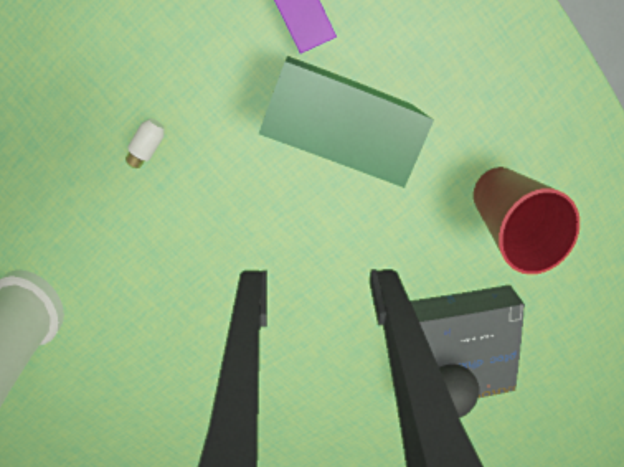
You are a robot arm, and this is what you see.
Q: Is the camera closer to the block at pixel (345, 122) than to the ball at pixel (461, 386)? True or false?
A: True
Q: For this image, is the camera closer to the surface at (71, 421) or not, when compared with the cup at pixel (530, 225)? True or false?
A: False
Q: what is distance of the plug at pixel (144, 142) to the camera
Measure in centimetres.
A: 44.3 centimetres
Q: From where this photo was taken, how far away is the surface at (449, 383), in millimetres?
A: 475 millimetres
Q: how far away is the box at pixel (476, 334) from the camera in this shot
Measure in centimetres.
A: 50.5 centimetres
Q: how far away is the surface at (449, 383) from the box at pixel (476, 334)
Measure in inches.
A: 2.4 inches
